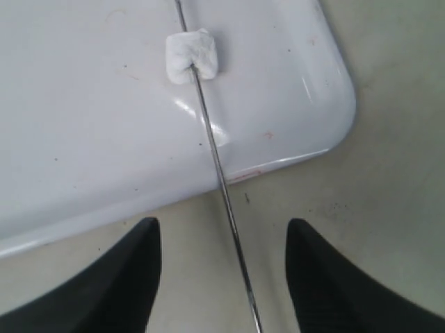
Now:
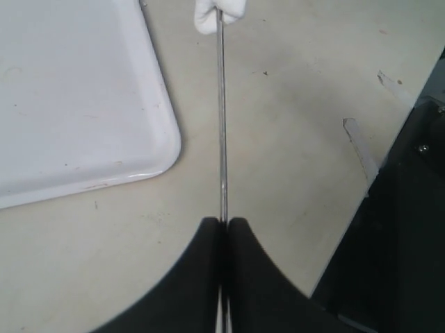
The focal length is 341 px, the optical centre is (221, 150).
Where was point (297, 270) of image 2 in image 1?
out of view
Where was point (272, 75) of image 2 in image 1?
out of view
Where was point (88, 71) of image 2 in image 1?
[210, 1]
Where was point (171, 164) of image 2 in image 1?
[344, 133]
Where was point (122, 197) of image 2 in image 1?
[278, 186]
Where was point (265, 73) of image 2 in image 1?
out of view
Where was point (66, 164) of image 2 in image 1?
[201, 145]
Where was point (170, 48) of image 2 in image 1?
out of view
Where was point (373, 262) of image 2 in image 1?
out of view
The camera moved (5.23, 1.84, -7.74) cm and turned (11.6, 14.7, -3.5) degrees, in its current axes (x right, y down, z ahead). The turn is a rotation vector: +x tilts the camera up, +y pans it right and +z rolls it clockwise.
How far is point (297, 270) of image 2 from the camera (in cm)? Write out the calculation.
Match in image 1: out of view, so can't triangulate
Depth ≈ 26.5 cm
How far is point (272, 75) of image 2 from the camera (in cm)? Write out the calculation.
Match in image 1: out of view, so can't triangulate
Depth ≈ 34.3 cm
